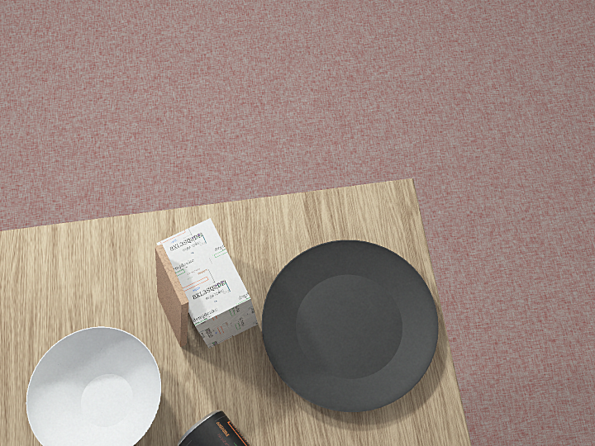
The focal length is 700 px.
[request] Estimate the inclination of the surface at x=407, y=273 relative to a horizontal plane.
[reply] 27 degrees
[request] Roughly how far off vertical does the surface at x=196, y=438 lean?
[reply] 76 degrees
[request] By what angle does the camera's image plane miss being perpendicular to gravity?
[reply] 23 degrees
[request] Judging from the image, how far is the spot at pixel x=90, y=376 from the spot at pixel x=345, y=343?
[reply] 36 cm
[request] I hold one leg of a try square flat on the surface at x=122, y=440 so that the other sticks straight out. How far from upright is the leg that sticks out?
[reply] 47 degrees
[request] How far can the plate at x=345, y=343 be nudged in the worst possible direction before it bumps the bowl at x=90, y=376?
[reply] 15 cm
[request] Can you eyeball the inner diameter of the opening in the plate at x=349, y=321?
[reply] 25 cm
